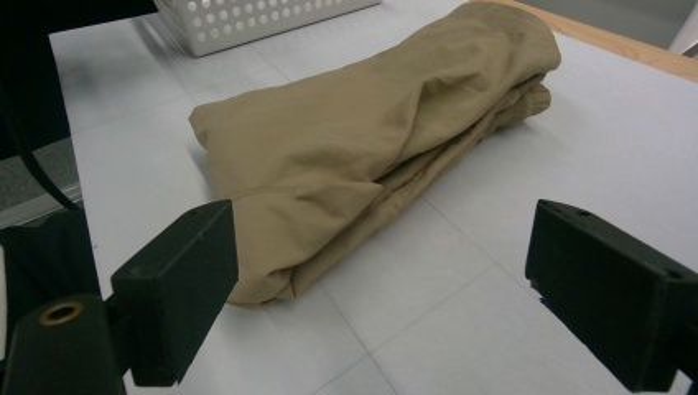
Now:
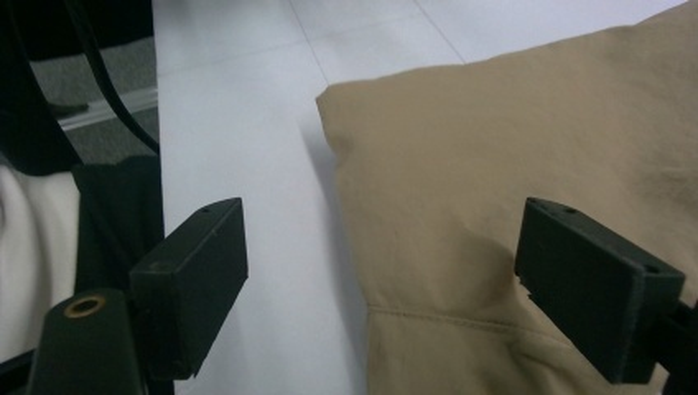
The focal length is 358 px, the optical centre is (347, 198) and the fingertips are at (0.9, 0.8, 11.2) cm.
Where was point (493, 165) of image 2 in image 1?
[294, 130]
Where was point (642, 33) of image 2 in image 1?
[397, 51]
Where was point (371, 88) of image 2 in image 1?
[221, 103]
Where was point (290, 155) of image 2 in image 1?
[179, 163]
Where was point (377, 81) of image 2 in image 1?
[226, 100]
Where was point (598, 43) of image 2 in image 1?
[370, 62]
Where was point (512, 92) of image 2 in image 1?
[312, 94]
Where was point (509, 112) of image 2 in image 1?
[308, 103]
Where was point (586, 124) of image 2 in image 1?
[356, 103]
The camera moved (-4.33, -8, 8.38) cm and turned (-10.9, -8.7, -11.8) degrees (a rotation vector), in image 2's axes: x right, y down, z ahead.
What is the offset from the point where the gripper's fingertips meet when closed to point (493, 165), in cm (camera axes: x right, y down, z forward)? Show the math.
Match in image 1: (294, 130)
Lens distortion: small
Corrected for the turn = (294, 130) rotated by (10.9, 8.7, 11.8) degrees = (370, 53)
Shift in x = 370 − 493 = -123 px
Pixels from centre = 370 − 347 = 23 px
Depth = (focal length × move right − pixels from centre × move ahead) / shift = (358 × (-4.33) − 23 × 8.38) / (-123) = (-1550.14 − 192.74) / (-123) = -1742.88 / (-123) = 14.2 cm
Right of the camera = (x − centre x) × depth / focal length = (493 − 347) × 14.2 / 358 = 5.8 cm
Down from the camera = (y − centre y) × depth / focal length = (165 − 198) × 14.2 / 358 = -1.3 cm
Offset = (right, down, depth) − fingertips = (5.8, -1.3, 14.2) − (0.9, 0.8, 11.2) = (4.9, -2.1, 3.0) cm
Between the fingers? no
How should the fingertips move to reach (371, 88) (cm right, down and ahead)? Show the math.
Match in image 1: (221, 103)
Lens distortion: small
Corrected for the turn = (221, 103) rotated by (10.9, 8.7, 11.8) degrees = (302, 11)
Shift in y = 11 − 88 = -77 px
Pixels from centre = 11 − 198 = -187 px
Depth = (focal length × move down − pixels from centre × move ahead) / shift = (358 × (-8) − (-187) × 8.38) / (-77) = (-2864 − (-1567.06)) / (-77) = -1296.94 / (-77) = 16.8 cm
Right of the camera = (x − centre x) × depth / focal length = (371 − 347) × 16.8 / 358 = 1.1 cm
Down from the camera = (y − centre y) × depth / focal length = (88 − 198) × 16.8 / 358 = -5.2 cm
Offset = (right, down, depth) − fingertips = (1.1, -5.2, 16.8) − (0.9, 0.8, 11.2) = (0.2, -6.0, 5.6) cm
Between the fingers? no
